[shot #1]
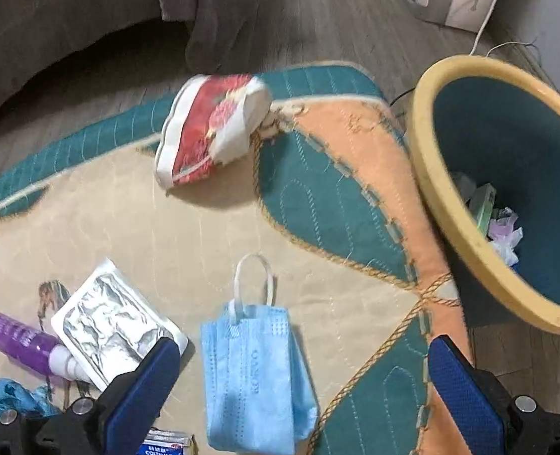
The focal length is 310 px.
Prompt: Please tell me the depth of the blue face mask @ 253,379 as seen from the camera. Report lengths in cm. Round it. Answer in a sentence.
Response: In camera coordinates, the blue face mask @ 253,379 has a depth of 14 centimetres.

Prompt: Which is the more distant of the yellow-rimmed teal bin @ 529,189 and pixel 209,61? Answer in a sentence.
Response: Of the yellow-rimmed teal bin @ 529,189 and pixel 209,61, the one with the larger depth is pixel 209,61.

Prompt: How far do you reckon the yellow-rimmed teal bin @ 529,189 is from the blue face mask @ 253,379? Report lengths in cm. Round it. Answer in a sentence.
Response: A string stretched from the yellow-rimmed teal bin @ 529,189 to the blue face mask @ 253,379 would measure 38 centimetres.

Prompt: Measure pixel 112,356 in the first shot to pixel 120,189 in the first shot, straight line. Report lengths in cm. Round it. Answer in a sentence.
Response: A string stretched from pixel 112,356 in the first shot to pixel 120,189 in the first shot would measure 13 centimetres.

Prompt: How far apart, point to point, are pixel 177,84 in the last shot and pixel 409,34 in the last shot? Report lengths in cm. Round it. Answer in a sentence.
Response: The actual distance between pixel 177,84 in the last shot and pixel 409,34 in the last shot is close to 59 centimetres.

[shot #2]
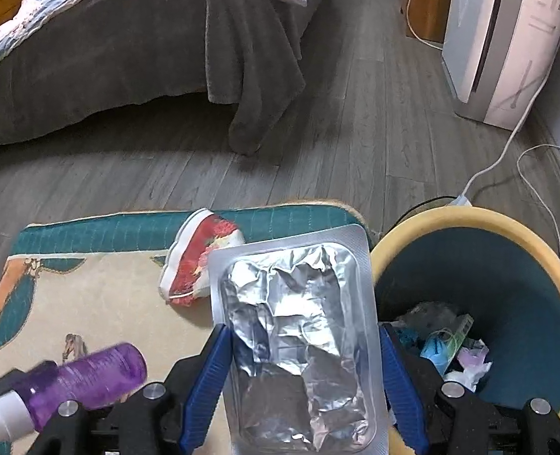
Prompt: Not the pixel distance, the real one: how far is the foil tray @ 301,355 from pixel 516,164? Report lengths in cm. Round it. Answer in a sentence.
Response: The distance from the foil tray @ 301,355 to pixel 516,164 is 85 centimetres.

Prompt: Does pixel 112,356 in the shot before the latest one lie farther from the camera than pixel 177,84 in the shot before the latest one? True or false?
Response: False

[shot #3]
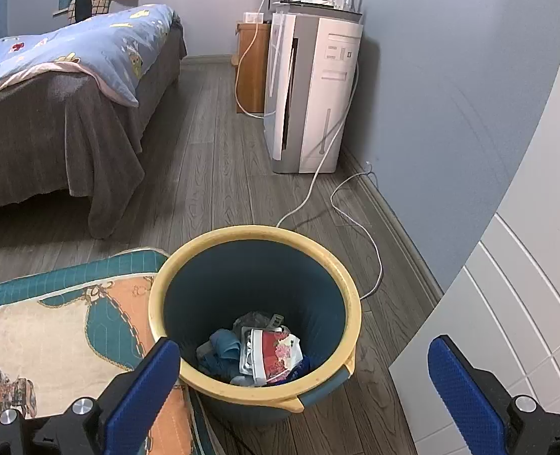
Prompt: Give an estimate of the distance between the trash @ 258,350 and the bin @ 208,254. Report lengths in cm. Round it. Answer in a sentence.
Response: As the crow flies, the trash @ 258,350 to the bin @ 208,254 is 16 centimetres.

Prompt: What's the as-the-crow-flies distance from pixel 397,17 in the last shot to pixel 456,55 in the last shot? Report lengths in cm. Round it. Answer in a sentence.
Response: The actual distance between pixel 397,17 in the last shot and pixel 456,55 in the last shot is close to 30 centimetres.

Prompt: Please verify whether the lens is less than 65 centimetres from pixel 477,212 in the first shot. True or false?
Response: True

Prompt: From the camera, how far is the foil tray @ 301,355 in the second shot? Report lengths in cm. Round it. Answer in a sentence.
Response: The foil tray @ 301,355 in the second shot lies at roughly 11 centimetres from the camera.

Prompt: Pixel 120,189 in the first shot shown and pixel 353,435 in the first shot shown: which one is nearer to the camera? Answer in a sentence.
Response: Comparing how far pixel 120,189 in the first shot shown and pixel 353,435 in the first shot shown are from the camera, the nearer is pixel 353,435 in the first shot shown.

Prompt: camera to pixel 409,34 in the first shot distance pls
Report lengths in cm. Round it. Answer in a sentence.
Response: The scene depth at pixel 409,34 in the first shot is 65 centimetres.

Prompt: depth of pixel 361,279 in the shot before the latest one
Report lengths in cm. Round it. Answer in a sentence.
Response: The scene depth at pixel 361,279 in the shot before the latest one is 11 centimetres.

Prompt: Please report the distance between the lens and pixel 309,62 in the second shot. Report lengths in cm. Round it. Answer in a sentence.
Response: The estimated depth of pixel 309,62 in the second shot from the camera is 100 centimetres.

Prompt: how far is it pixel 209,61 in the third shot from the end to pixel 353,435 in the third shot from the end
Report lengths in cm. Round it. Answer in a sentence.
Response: The distance of pixel 209,61 in the third shot from the end from pixel 353,435 in the third shot from the end is about 70 centimetres.

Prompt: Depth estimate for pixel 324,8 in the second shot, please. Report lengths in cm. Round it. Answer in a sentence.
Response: From the look of it, pixel 324,8 in the second shot is 142 centimetres from the camera.

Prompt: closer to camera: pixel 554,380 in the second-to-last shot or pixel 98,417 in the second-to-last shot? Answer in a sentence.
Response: The nearer to the camera, of pixel 554,380 in the second-to-last shot and pixel 98,417 in the second-to-last shot, is pixel 98,417 in the second-to-last shot.

